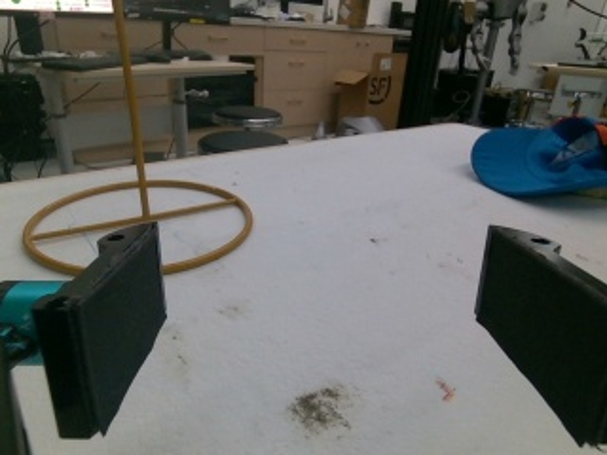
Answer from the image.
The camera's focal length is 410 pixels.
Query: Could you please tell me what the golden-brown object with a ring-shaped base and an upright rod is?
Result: It looks like a stand with a round base and a vertical pole.
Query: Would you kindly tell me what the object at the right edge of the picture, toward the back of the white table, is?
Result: A blue cap.
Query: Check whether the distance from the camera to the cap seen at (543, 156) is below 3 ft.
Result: yes
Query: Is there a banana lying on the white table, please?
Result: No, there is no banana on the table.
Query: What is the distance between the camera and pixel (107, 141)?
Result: about 6 ft
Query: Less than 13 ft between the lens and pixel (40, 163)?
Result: yes
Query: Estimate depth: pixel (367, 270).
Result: about 1 ft
